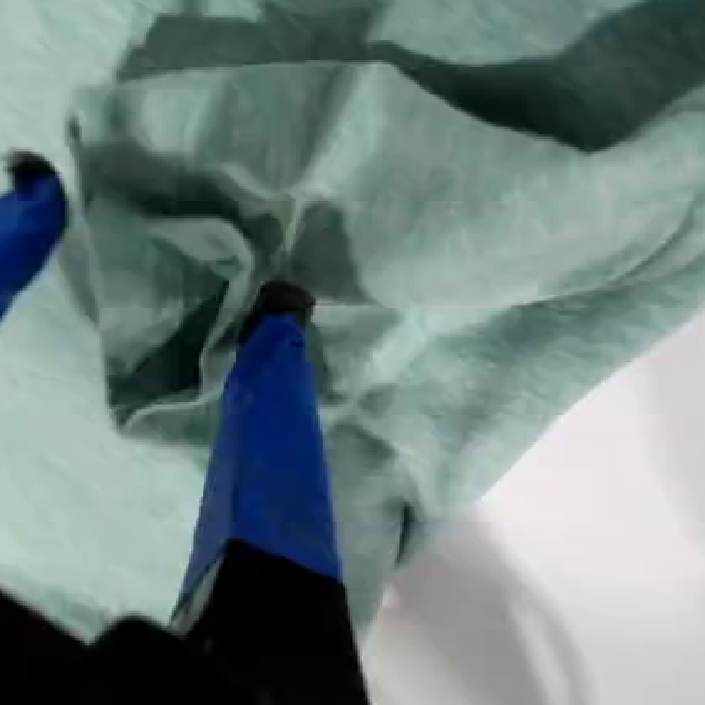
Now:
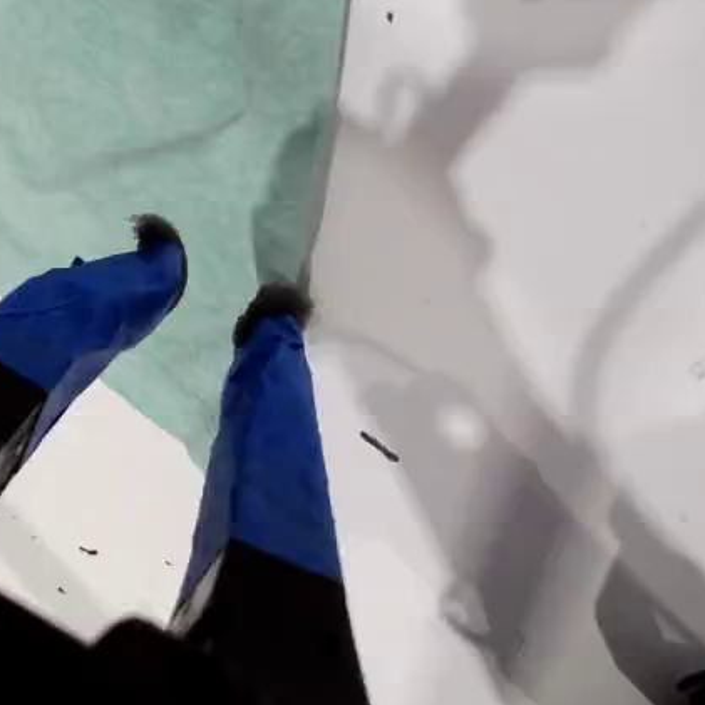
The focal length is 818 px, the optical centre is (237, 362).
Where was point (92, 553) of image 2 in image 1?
out of view
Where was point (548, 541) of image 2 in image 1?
out of view
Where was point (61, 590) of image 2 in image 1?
out of view
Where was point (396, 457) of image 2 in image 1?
out of view
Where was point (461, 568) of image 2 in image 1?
out of view
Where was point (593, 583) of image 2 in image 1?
out of view
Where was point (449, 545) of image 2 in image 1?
out of view
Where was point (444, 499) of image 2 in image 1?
out of view
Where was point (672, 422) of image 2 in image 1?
out of view
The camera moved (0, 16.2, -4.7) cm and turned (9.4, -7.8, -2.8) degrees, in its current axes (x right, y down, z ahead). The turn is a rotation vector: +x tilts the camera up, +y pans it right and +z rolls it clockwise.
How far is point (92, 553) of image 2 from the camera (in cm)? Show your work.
In image 1: out of view, so can't triangulate
Depth: about 35.9 cm
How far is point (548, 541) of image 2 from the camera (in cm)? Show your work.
In image 1: out of view, so can't triangulate
Depth: about 25.5 cm
